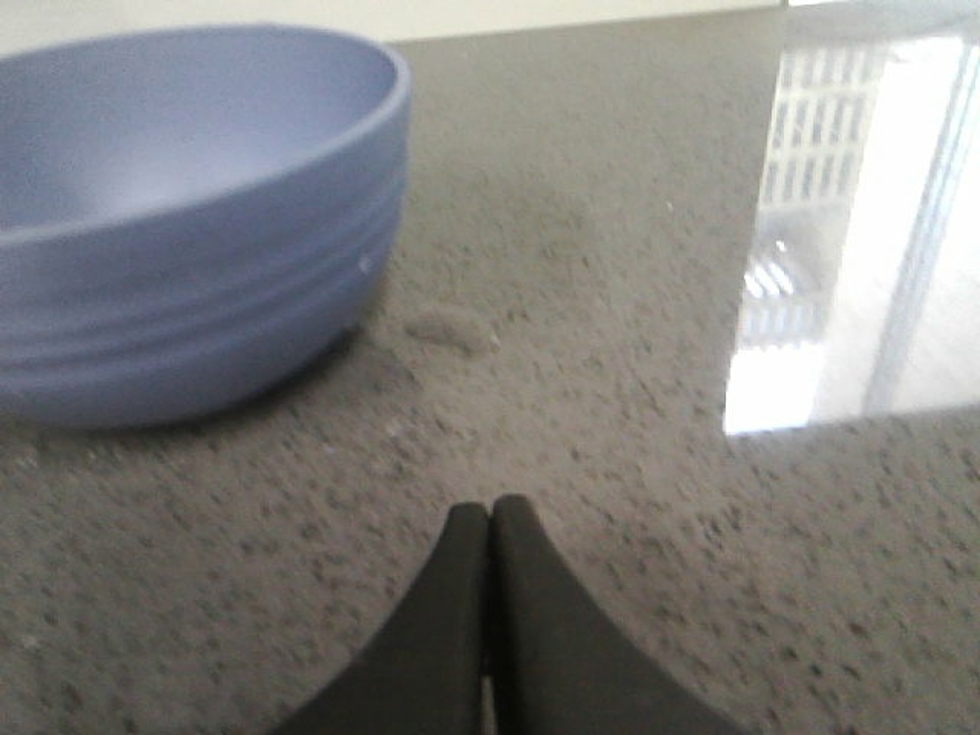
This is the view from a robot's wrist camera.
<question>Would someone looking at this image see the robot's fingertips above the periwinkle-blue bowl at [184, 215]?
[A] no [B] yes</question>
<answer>A</answer>
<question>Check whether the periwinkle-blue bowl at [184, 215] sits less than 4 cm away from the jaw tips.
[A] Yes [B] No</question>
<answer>B</answer>
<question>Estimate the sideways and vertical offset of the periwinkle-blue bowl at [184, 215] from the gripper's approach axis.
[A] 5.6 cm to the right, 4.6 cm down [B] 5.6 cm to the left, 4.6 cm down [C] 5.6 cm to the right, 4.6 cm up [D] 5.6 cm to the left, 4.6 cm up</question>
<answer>D</answer>
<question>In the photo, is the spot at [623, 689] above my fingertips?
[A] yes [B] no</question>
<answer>B</answer>
